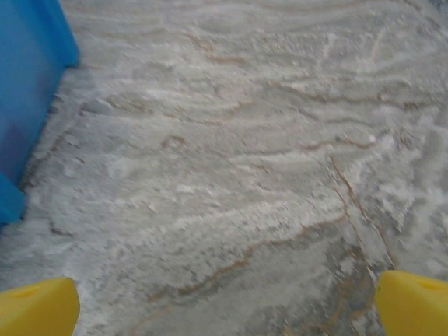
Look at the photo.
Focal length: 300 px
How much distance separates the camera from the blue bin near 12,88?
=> About 6.4 inches
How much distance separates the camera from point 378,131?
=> About 7.5 inches
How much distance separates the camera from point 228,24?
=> About 10.7 inches
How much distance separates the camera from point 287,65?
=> About 9.3 inches
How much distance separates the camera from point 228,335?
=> About 5.0 inches
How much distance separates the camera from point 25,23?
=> About 7.1 inches
